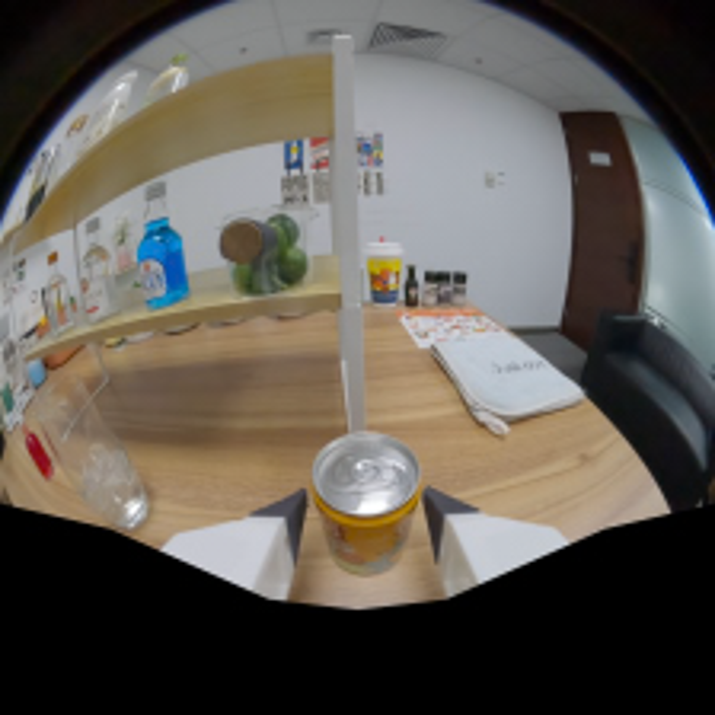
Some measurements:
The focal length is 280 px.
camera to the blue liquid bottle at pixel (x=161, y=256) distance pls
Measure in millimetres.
150 mm
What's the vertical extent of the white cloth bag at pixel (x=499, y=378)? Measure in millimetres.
22 mm
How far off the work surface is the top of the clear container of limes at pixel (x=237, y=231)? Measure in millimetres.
210 mm
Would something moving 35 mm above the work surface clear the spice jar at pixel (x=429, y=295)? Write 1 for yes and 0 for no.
0
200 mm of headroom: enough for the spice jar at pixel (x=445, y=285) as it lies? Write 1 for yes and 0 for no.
1
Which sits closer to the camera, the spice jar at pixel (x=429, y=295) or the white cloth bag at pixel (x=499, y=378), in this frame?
The white cloth bag
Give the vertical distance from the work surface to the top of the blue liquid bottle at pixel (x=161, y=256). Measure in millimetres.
249 mm
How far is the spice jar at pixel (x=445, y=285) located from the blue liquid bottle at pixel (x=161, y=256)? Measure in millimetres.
592 mm
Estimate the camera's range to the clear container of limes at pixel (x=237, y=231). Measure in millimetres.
98 mm
